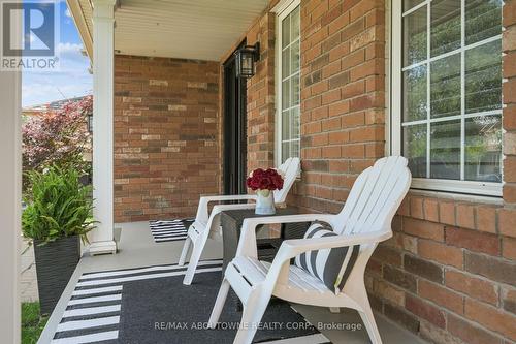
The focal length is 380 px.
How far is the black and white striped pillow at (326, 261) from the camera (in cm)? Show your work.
Edges: (302, 238), (350, 271)
True size ~ 26.3 cm
Size in the image = sqrt((350 - 302)**2 + (271 - 238)**2) = 58 px
Distance = focal length * true size / size in the image = 380 * 26.3 / 58 = 172.3 cm
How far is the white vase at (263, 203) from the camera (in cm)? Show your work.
Edges: (265, 189), (265, 215)
True size ~ 17.5 cm
Size in the image = 215 - 189 = 26 px
Distance = focal length * true size / size in the image = 380 * 17.5 / 26 = 255.8 cm
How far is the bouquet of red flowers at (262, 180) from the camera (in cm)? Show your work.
Edges: (246, 179), (283, 179)
True size ~ 25.5 cm
Size in the image = 283 - 246 = 37 px
Distance = focal length * true size / size in the image = 380 * 25.5 / 37 = 261.9 cm
